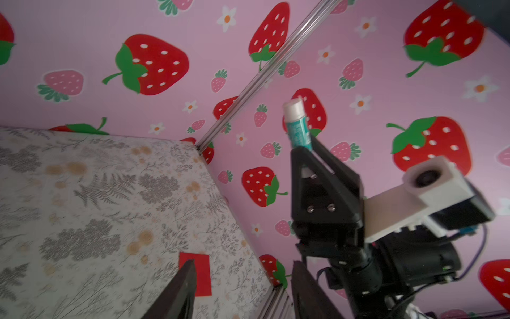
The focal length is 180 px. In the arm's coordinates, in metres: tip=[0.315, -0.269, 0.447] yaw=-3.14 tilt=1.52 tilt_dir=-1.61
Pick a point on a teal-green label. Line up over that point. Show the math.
Teal-green label: pixel (300, 138)
Spot straight below the gripper: below the image
Gap right in the image ≈ 0.017 m
Gap up in the image ≈ 0.100 m
Image right, in the arm's axes = (cos(yaw), sin(yaw)) = (cos(-3.14), sin(-3.14)) = (-1.000, -0.002)
Image up, in the arm's axes = (-sin(yaw), cos(yaw)) = (0.002, -1.000)
Move = gap right × image right + gap up × image up = 0.017 × (-1.000, -0.002) + 0.100 × (0.002, -1.000) = (-0.017, -0.100) m
Goal = tip + move = (0.315, -0.269) + (-0.017, -0.100) = (0.298, -0.369) m
Length of the move = √((-0.017)² + (-0.100)²) = 0.101 m
Lined up already (within 0.02 m)? 0.101 ≥ 0.02, so no
